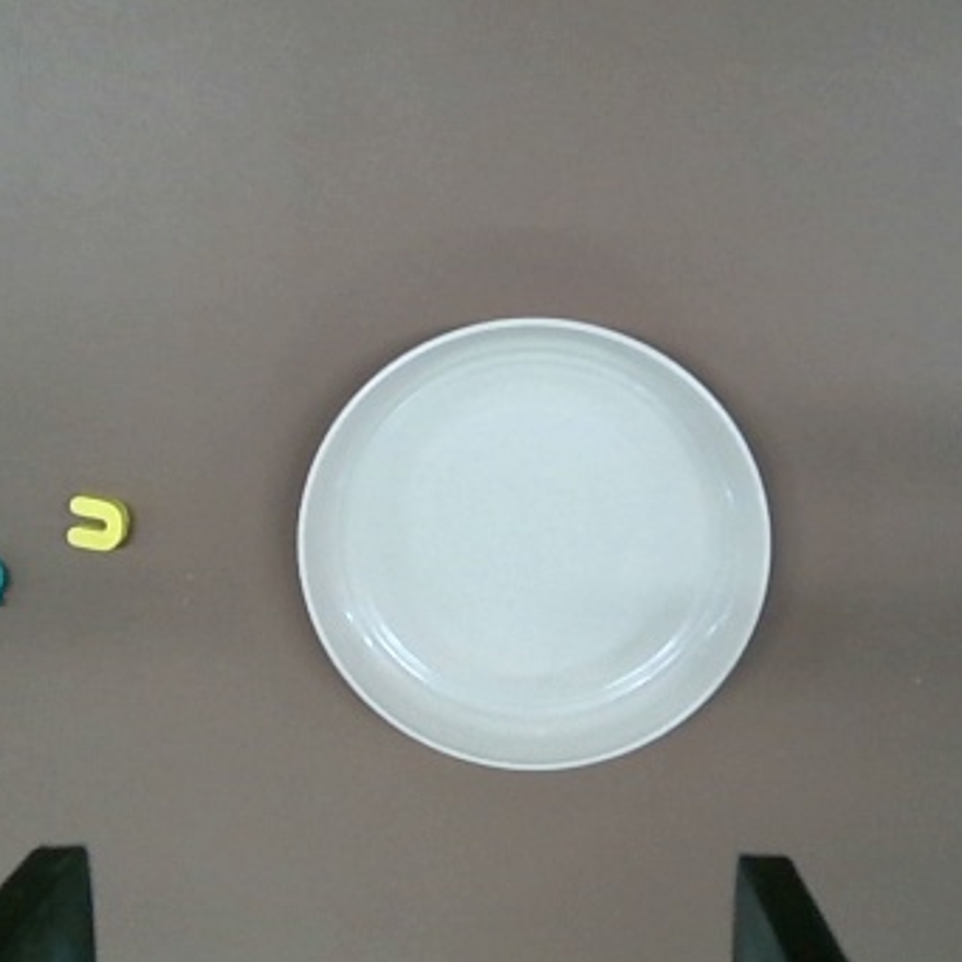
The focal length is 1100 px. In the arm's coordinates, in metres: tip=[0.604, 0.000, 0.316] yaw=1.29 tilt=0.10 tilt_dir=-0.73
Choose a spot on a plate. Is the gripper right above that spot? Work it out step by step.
Plate: at (534, 512)
Where the gripper would land: (495, 467)
Gap right in the picture ≈ 0.017 m
Gap up in the picture ≈ -0.020 m
Picture right, in the arm's axes = (cos(yaw), sin(yaw)) = (cos(1.29), sin(1.29)) = (0.277, 0.961)
Picture up, in the arm's axes = (-sin(yaw), cos(yaw)) = (-0.961, 0.277)
Move = gap right × picture right + gap up × picture up = 0.017 × (0.277, 0.961) + (-0.020) × (-0.961, 0.277) = (0.024, 0.011) m
New position = tip + move = (0.604, 0.000) + (0.024, 0.011) = (0.628, 0.011) m
Length of the move = √(0.024² + 0.011²) = 0.026 m
Lined up (within 0.02 m)? 0.026 ≥ 0.02, so no
